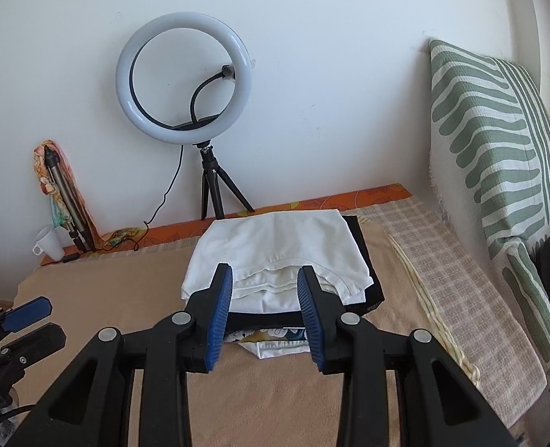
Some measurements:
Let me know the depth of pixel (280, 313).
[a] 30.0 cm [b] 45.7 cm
a
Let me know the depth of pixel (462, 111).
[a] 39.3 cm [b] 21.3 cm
a
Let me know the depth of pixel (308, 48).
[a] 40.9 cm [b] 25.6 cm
a
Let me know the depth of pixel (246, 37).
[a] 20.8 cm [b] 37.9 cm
b
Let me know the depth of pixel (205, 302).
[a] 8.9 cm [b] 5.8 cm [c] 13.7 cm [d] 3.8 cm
a
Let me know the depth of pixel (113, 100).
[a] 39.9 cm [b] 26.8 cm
a
